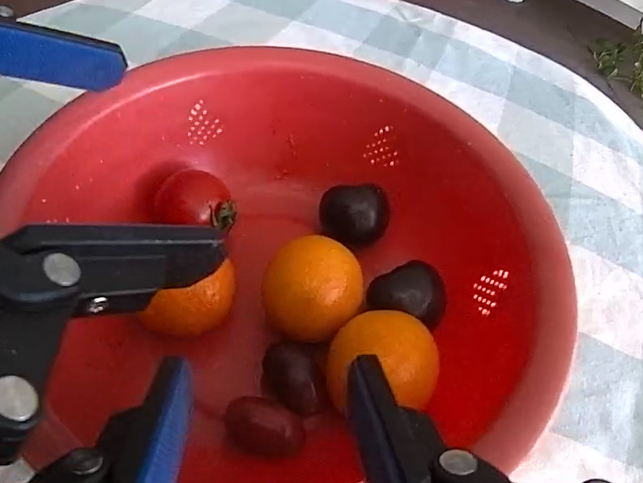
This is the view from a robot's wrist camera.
[request] what move in the camera's directions, left/right, up/down and forward/back, gets the dark red fruit at (264, 425) to where the red colander bowl at (534, 208) is? Use mm. Positive means right and down and forward.
[reply] [+94, -69, +6]
[request] When the tomato at (193, 198) is moved to the plum, does it go right or left in the photo?
[reply] right
[request] Answer up or down. In the frame, which way is the plum from the red colander bowl at (534, 208)?
[reply] down
[request] Which vertical direction in the frame gets the tomato at (193, 198) over to the plum?
[reply] down
